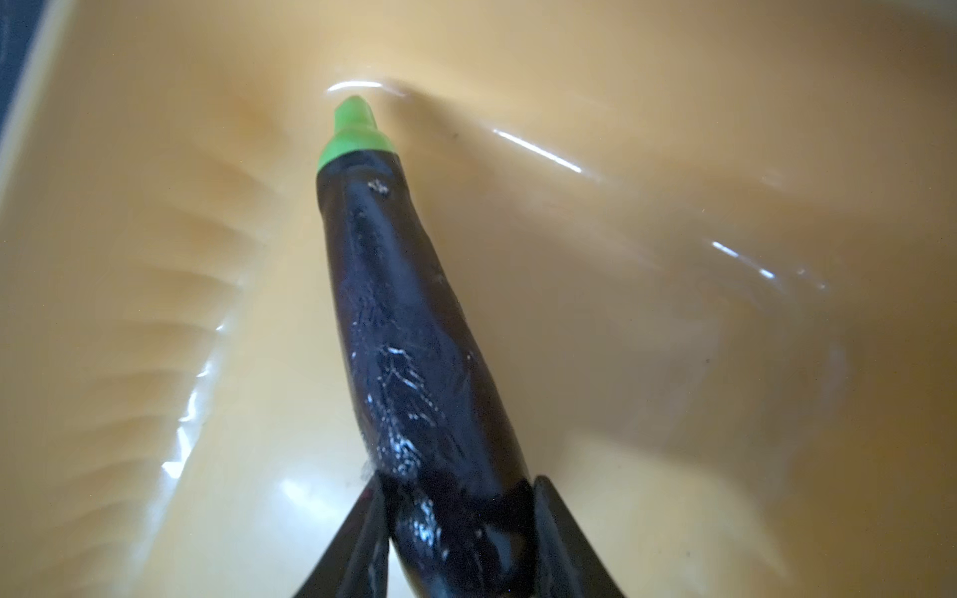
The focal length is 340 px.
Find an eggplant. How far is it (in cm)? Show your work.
Pixel: (413, 335)
Opposite edges: (347, 372), (473, 336)
Size in pixels = √((473 - 347)² + (372 - 336)²) = 131 px
Actual size ≈ 3.2 cm
Depth = focal length · actual size / size in pixels = 340 · 3.2 / 131 = 8.3 cm
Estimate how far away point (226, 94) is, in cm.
10.6
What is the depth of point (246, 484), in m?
0.15
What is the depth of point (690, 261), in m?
0.11
